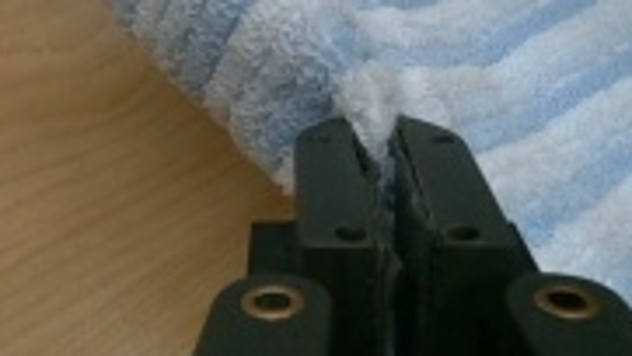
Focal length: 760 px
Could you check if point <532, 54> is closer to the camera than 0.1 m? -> No.
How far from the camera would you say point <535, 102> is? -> 18.0 cm or so.
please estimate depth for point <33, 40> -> Somewhere near 21.2 cm.
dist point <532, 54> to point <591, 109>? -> That's roughly 2.0 cm.
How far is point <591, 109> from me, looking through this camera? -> Close to 18.4 cm.
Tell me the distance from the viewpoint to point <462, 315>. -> 8.2 cm from the camera.
